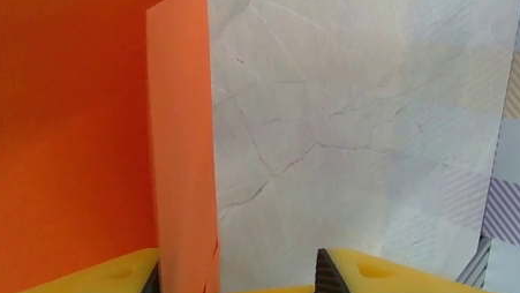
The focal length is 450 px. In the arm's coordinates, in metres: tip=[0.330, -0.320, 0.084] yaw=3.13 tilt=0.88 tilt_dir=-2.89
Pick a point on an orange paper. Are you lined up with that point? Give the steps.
Orange paper: pixel (46, 109)
Where the gripper would land, going straight down: (83, 188)
Error right in the image ≈ -0.008 m
Error up in the image ≈ 0.025 m
Image right, in the arm's axes = (cos(yaw), sin(yaw)) = (cos(3.13), sin(3.13)) = (-1.000, 0.012)
Image up, in the arm's axes = (-sin(yaw), cos(yaw)) = (-0.012, -1.000)
Move = error right * image right + error up * image up = -0.008 * (-1.000, 0.012) + 0.025 * (-0.012, -1.000) = (0.008, -0.025) m
Target = tip + move = (0.330, -0.320) + (0.008, -0.025) = (0.338, -0.345) m
Distance to move = sqrt(0.008^2 + (-0.025)^2) = 0.026 m
Lined up (within 0.02 m)? 0.026 >= 0.02, so no
